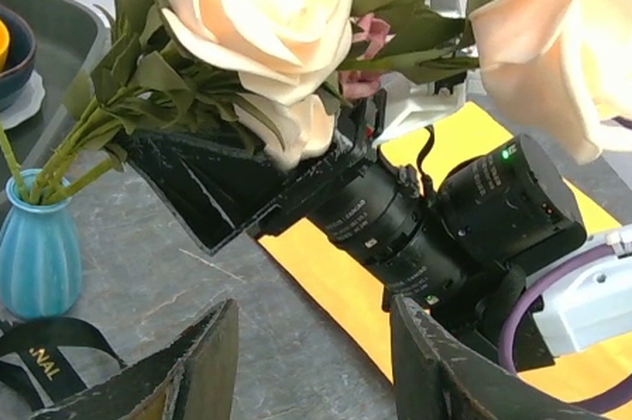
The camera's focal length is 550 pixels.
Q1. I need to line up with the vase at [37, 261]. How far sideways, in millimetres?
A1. Left by 189 millimetres

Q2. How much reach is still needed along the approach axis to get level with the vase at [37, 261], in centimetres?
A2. About 14.6 centimetres

